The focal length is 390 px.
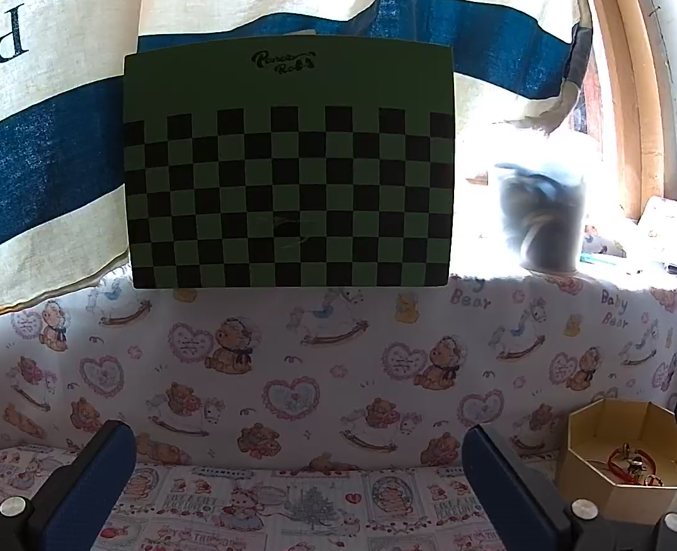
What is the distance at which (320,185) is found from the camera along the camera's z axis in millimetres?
187

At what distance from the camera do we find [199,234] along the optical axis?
187mm

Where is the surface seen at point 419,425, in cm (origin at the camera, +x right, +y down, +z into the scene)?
(5.7, 10.2, 24.8)

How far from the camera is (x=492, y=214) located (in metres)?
0.28

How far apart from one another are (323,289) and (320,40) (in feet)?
0.45

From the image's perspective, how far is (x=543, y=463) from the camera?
9.75 inches

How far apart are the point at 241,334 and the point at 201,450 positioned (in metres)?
0.10

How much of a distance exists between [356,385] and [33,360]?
239 mm

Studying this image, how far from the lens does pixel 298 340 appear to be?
0.748 feet

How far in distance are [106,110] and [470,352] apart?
261 millimetres

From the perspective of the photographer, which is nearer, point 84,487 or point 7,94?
point 84,487

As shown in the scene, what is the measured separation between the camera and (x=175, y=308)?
21.6 cm

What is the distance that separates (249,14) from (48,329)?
279 millimetres

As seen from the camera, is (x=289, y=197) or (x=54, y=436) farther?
(x=54, y=436)

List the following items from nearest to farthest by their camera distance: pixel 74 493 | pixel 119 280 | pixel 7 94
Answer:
pixel 74 493, pixel 7 94, pixel 119 280

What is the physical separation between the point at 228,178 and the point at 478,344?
181 mm

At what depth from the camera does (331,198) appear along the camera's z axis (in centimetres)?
18.9

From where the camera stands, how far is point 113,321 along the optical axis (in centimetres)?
21.5

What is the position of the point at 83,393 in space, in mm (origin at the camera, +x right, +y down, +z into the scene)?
(-181, 81, 222)

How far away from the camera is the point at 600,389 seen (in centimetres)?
26.0

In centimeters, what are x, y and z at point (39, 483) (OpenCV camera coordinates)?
(-21.2, 14.6, 18.4)

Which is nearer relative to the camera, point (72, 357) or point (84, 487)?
point (84, 487)

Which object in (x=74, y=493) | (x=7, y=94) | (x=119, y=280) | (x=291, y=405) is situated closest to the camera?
(x=74, y=493)
